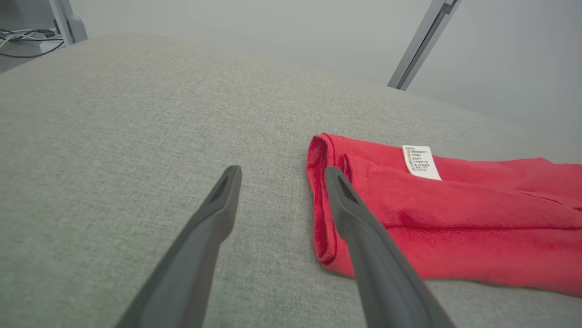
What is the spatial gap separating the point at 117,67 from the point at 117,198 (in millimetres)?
194

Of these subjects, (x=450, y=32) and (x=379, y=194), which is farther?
(x=450, y=32)

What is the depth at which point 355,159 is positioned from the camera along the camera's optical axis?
183 millimetres

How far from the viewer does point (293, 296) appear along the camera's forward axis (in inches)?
4.69

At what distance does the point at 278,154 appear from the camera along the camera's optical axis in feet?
0.618

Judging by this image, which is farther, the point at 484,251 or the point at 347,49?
the point at 347,49

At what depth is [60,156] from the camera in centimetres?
15.0

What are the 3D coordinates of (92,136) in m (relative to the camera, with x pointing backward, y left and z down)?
(-0.167, 0.153, -0.016)

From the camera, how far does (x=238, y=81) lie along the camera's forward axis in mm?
270

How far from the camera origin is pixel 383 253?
0.065 metres

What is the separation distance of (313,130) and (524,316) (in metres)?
0.204

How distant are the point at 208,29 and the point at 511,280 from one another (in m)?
0.760

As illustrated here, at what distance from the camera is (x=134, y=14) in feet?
2.050

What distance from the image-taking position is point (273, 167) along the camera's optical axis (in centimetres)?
17.7

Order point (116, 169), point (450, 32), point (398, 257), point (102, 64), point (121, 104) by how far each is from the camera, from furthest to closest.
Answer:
point (450, 32), point (102, 64), point (121, 104), point (116, 169), point (398, 257)

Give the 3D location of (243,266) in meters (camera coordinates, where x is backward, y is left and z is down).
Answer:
(-0.124, 0.026, 0.061)

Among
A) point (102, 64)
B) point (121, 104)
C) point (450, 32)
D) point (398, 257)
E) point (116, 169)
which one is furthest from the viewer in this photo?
point (450, 32)

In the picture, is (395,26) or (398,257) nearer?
(398,257)

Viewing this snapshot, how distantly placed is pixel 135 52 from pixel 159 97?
0.136 meters

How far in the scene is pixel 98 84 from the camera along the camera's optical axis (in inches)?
8.59

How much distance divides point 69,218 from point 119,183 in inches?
1.24

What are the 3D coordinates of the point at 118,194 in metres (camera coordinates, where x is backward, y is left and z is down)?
(-0.138, 0.108, 0.023)

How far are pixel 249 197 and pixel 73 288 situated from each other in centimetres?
10.0
